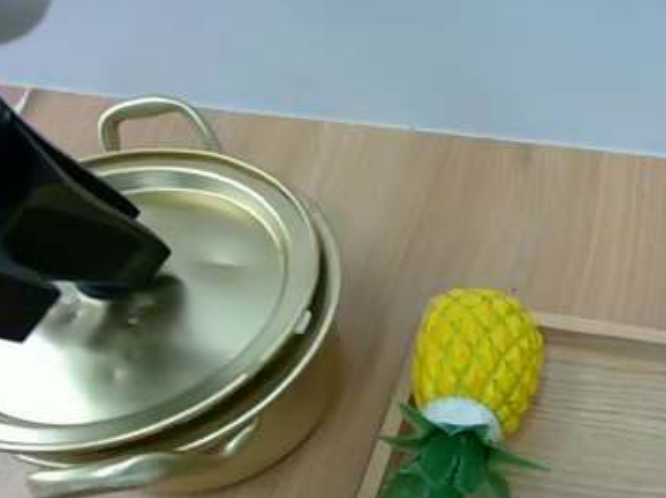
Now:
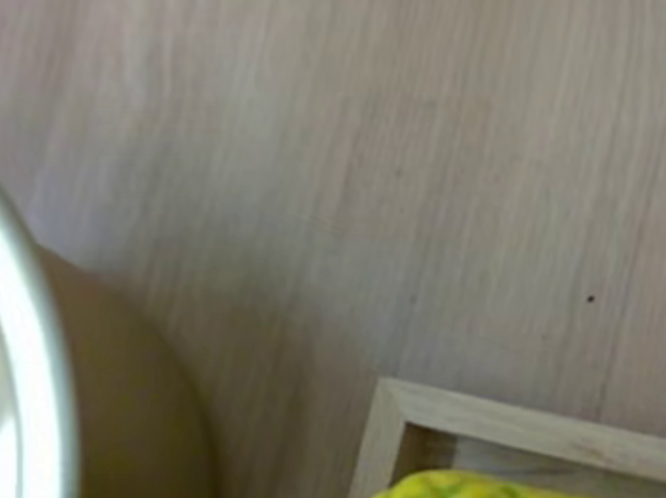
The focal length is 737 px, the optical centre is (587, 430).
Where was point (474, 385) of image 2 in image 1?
hidden
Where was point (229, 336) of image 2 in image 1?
[347, 306]
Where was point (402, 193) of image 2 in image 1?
[432, 254]
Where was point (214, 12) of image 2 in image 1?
[347, 190]
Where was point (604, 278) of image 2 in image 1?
[520, 282]
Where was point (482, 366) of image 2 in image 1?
hidden
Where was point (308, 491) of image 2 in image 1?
[383, 363]
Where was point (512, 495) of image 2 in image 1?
[491, 292]
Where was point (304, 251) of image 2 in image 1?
[385, 275]
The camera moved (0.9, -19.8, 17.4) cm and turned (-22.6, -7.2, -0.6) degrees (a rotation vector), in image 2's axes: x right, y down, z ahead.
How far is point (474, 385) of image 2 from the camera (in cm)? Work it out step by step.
Same point in image 1: hidden, so can't triangulate
Estimated depth: about 17.5 cm
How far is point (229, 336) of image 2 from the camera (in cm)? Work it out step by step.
Same point in image 1: (347, 306)
Lens distortion: small
Without the rotation = (347, 306) rotated by (22.6, 7.2, 0.6) degrees = (420, -25)
Disparity in y = -25 - 336 = -361 px
Pixels from centre = -25 - 430 = -455 px
Depth = (focal length * move down - pixels from centre * move ahead) / disparity = (737 * (-19.8) - (-455) * 17.4) / (-361) = (-14592.6 - (-7917)) / (-361) = -6675.6 / (-361) = 18.5 cm
